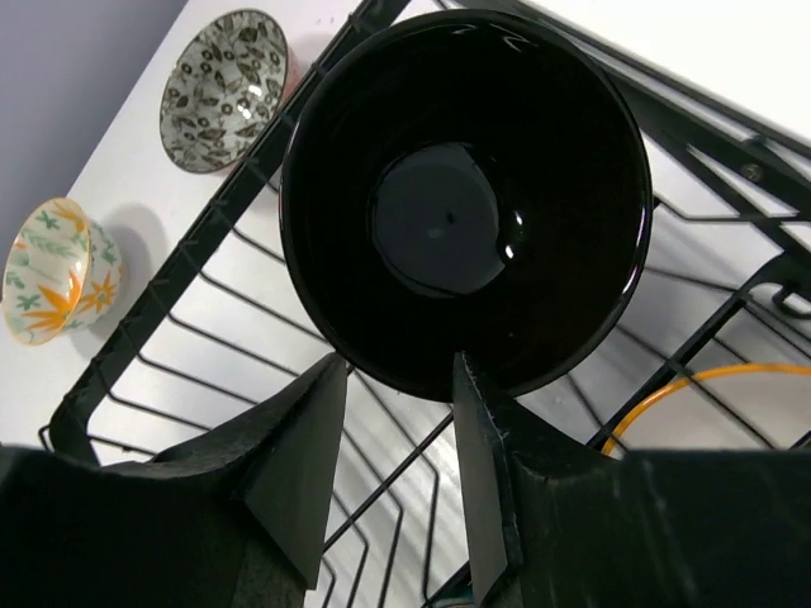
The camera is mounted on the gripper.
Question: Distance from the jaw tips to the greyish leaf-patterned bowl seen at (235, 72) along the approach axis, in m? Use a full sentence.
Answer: The approach-axis offset between the TCP and the greyish leaf-patterned bowl seen at (235, 72) is 0.290 m.

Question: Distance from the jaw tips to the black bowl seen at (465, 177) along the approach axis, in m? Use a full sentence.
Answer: The approach-axis offset between the TCP and the black bowl seen at (465, 177) is 0.065 m.

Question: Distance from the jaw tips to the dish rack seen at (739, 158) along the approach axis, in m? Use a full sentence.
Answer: The approach-axis offset between the TCP and the dish rack seen at (739, 158) is 0.033 m.

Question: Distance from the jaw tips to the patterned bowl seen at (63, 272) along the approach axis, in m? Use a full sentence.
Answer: The approach-axis offset between the TCP and the patterned bowl seen at (63, 272) is 0.222 m.

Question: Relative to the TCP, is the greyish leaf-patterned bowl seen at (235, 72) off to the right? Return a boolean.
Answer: false

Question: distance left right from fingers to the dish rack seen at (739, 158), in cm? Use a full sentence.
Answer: I need to move sideways to line up with the dish rack seen at (739, 158), and the move is 9.1 cm right.

